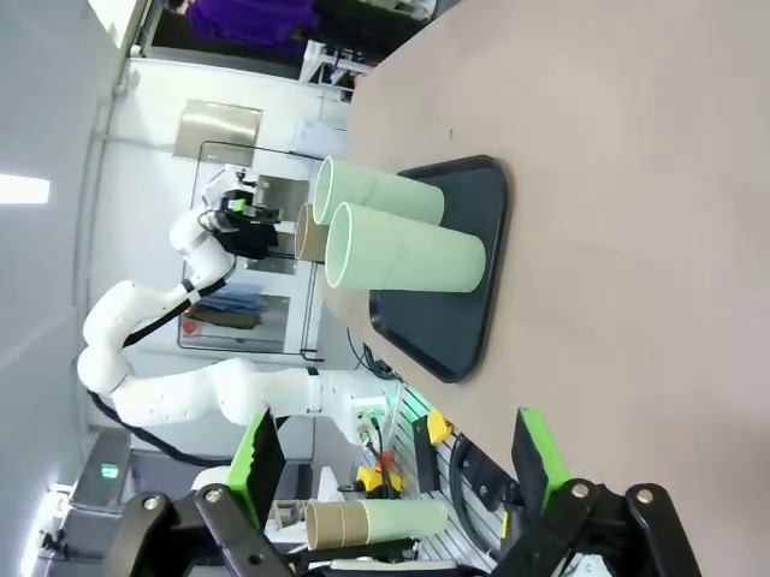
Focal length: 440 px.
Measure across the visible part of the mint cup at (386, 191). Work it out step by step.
Physical span: about 16.5 cm
Edge pixels: (315, 191), (440, 191)
Span in pixels = 440 - 315 = 125 px
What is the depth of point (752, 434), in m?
0.18
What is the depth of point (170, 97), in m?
3.67
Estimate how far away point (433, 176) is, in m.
0.59
